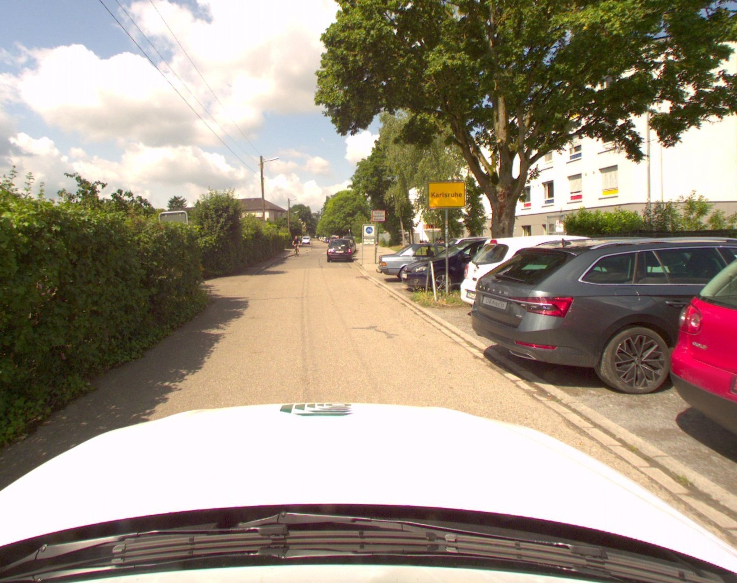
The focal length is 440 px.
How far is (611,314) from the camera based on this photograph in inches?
183

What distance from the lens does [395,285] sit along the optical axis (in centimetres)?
1460

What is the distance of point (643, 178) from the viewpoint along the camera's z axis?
26.0m

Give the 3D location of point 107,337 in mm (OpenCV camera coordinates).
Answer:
(-3126, 555, 4960)

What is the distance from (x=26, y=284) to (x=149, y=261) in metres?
3.39

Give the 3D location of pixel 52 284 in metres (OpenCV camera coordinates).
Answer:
(-2.95, -0.05, 3.74)

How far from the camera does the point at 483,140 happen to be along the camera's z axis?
46.8ft

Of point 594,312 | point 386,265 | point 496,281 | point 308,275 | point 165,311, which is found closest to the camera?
point 594,312

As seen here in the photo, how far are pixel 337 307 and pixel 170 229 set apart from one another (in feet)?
13.3

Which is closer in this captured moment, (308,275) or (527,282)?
(527,282)

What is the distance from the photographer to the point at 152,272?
6.66 meters

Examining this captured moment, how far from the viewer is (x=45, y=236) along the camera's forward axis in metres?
4.09

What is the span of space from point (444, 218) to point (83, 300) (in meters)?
23.5

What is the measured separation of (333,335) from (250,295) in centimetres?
539

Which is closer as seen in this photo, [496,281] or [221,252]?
[496,281]

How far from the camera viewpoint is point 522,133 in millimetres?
9014

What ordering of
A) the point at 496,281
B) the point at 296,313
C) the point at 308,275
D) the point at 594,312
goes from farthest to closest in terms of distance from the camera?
the point at 308,275
the point at 296,313
the point at 496,281
the point at 594,312

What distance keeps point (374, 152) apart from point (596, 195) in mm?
25768

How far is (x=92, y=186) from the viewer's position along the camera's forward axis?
36.6 ft

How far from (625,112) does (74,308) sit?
1197cm

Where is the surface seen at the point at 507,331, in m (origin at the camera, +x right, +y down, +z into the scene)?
(1.40, 0.38, 4.89)

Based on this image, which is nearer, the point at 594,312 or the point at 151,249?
the point at 594,312

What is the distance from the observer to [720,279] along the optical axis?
3.55 meters
